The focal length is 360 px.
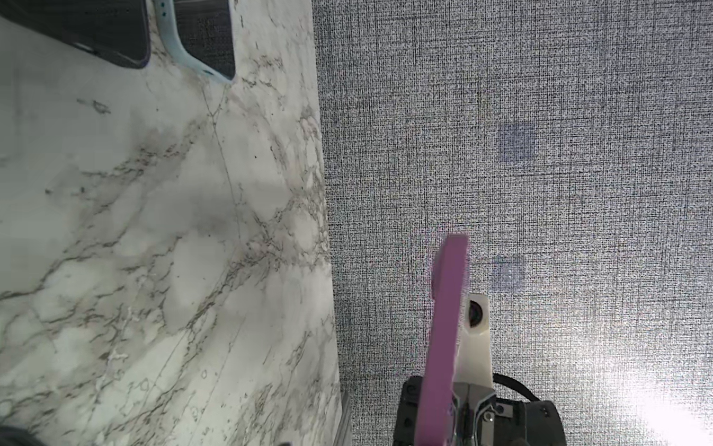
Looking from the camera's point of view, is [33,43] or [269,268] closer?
[33,43]

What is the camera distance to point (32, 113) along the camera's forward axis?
153 millimetres

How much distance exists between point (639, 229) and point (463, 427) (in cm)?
61.8

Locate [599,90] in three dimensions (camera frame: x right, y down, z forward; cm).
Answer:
(44.2, -22.3, 61.8)

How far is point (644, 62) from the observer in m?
0.604

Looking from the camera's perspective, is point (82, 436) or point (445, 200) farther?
point (445, 200)

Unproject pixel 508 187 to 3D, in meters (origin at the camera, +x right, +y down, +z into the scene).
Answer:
(0.291, -0.060, 0.651)

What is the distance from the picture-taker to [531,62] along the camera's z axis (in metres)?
0.631

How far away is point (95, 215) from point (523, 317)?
0.688 meters

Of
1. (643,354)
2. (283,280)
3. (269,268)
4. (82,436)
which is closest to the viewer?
(82,436)

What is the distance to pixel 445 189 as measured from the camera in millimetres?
668

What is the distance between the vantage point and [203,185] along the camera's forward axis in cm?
26.2

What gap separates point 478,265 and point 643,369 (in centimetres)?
39.6

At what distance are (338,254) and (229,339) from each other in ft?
1.417

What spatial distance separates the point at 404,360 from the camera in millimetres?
702

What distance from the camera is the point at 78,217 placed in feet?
0.546

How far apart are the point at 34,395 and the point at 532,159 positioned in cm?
69.3

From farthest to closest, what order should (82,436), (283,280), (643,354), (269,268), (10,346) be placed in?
(643,354), (283,280), (269,268), (82,436), (10,346)

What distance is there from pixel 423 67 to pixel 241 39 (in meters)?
0.403

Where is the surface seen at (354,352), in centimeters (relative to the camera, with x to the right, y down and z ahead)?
(-0.1, 24.9, 71.2)

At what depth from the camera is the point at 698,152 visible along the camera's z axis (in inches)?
23.56

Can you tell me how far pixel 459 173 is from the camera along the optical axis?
66.2 centimetres

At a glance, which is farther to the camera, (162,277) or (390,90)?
(390,90)
